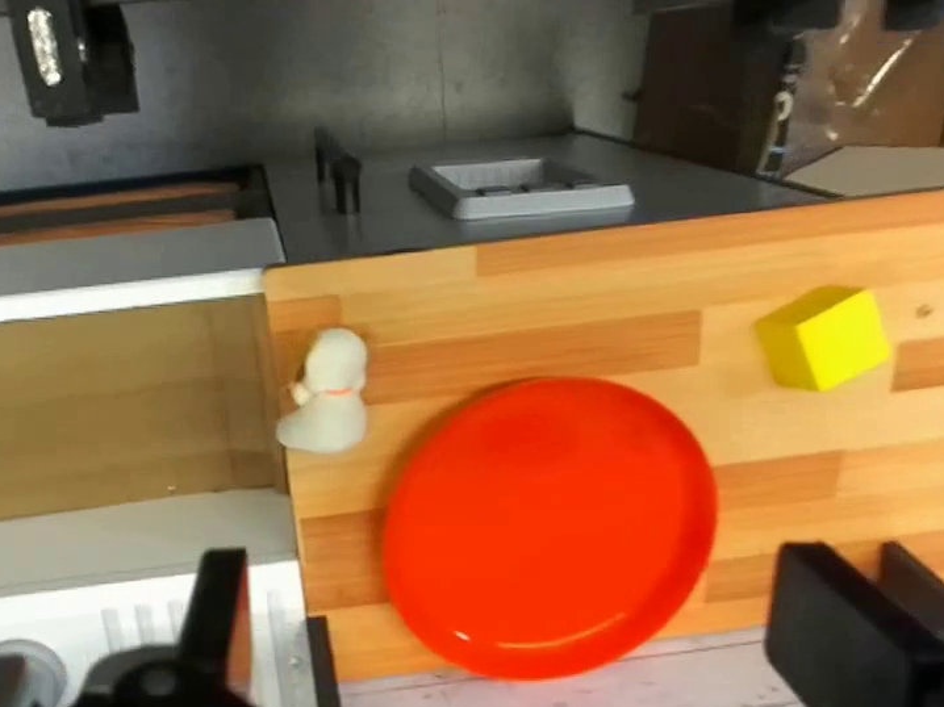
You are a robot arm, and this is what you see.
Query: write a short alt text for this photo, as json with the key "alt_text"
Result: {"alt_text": "a red-orange plate, a small white toy and a yellow block on a wood-patterned counter, seen from above a gripper"}
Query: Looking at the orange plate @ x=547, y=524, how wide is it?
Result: Approximately 176 millimeters.
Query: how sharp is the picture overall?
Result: a bit soft and blurry
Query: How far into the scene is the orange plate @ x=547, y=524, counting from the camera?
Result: The orange plate @ x=547, y=524 sits about 525 millimeters away.
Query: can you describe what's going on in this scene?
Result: a robot's gripper is hovering over what looks like a toy kitchen with a wood-patterned counter. a round red-orange plate sits on the counter, with a small white toy to its left and a yellow block to its upper right. behind the counter there's a grey surface with a shallow grey tray-like piece on it.
